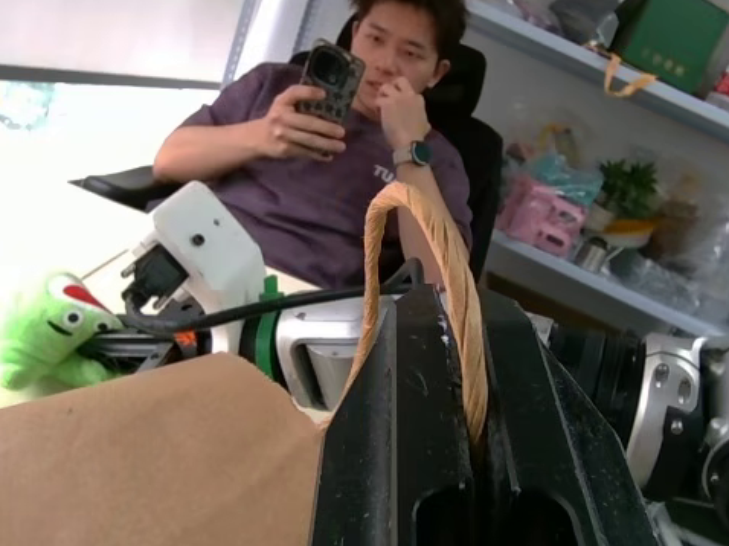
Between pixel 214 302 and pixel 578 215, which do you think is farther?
pixel 578 215

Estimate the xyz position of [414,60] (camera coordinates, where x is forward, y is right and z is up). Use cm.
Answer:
(100.5, 8.4, 35.9)

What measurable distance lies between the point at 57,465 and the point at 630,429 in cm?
22.1

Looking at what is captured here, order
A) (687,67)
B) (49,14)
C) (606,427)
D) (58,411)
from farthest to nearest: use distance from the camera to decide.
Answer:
(687,67) > (49,14) > (58,411) > (606,427)

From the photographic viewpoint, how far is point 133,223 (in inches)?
24.66

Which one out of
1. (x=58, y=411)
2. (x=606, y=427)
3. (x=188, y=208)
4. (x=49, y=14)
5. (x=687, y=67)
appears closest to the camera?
(x=606, y=427)

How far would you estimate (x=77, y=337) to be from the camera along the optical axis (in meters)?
0.335

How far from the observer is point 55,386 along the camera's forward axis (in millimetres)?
342

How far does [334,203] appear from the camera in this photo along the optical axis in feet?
3.227

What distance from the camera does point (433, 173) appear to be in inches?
41.01

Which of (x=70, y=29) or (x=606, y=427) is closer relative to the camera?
(x=606, y=427)

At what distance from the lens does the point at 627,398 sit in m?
0.256

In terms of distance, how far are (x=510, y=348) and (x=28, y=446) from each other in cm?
19.1

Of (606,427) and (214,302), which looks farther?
(214,302)

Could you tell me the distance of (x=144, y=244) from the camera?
0.970 ft

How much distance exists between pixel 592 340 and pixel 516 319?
0.695ft

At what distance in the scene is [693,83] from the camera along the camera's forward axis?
1283 millimetres

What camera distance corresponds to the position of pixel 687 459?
25.3 centimetres

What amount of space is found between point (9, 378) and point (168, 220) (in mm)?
142

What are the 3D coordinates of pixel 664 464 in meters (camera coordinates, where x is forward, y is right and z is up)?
(0.254, 0.129, -0.083)

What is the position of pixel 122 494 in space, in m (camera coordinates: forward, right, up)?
(0.193, -0.077, -0.070)

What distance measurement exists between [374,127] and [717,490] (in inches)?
33.82

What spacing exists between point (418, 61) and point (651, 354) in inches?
33.17
